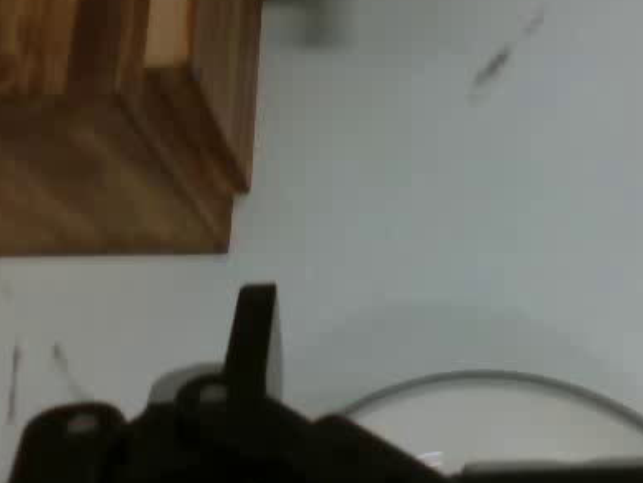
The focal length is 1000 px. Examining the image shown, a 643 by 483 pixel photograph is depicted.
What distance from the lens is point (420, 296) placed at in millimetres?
352

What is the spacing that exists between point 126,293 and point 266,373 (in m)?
0.23

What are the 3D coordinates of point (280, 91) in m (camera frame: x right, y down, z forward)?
(-0.016, -0.058, 0.386)

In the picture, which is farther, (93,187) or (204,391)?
(93,187)

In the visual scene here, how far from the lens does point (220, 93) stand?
0.979ft

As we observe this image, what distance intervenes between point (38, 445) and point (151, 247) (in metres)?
0.24

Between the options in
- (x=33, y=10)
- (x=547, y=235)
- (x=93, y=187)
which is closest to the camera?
(x=33, y=10)

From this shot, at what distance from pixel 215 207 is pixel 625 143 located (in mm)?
151

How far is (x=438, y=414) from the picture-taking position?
324mm

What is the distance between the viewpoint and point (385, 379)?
1.123 ft

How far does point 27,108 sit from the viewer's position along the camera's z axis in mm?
255

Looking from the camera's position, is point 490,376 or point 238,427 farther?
point 490,376

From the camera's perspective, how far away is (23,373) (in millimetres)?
355

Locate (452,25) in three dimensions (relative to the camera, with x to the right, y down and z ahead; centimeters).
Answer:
(5.2, -8.5, 39.0)

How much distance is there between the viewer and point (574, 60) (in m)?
0.38

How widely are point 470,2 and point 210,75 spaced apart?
151 millimetres

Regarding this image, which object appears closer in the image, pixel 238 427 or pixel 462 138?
pixel 238 427

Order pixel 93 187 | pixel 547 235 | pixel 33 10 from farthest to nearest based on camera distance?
pixel 547 235
pixel 93 187
pixel 33 10

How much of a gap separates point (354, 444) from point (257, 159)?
0.27 metres

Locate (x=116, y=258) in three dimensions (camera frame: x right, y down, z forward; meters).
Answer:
(-0.075, 0.006, 0.366)

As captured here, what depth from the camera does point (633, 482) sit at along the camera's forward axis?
0.12 meters

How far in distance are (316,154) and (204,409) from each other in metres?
0.25

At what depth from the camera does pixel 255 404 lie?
0.429ft
